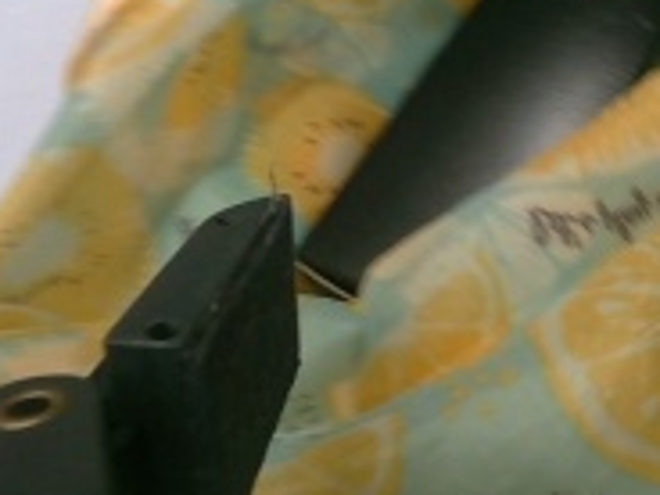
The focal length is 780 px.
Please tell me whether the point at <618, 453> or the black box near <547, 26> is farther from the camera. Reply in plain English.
The black box near <547, 26>.
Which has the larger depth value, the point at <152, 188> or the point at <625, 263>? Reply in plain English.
The point at <152, 188> is deeper.
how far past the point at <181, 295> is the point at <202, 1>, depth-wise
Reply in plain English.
The point at <202, 1> is 3 inches farther back.
